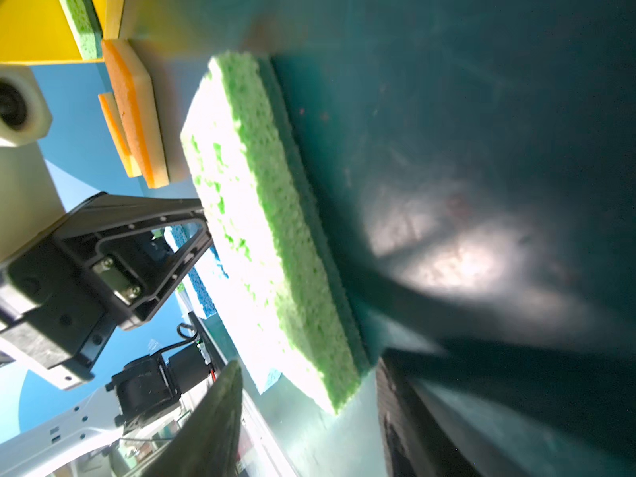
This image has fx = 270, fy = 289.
Question: Point 486,232 or point 180,379: which one is farther away from the camera?
Answer: It would be point 180,379.

Question: Point 316,246 closer than 200 mm to the lens? (yes/no)
Answer: Yes.

Question: Please determine whether point 368,220 is closer to the camera than point 121,403. (yes/no)
Answer: Yes.

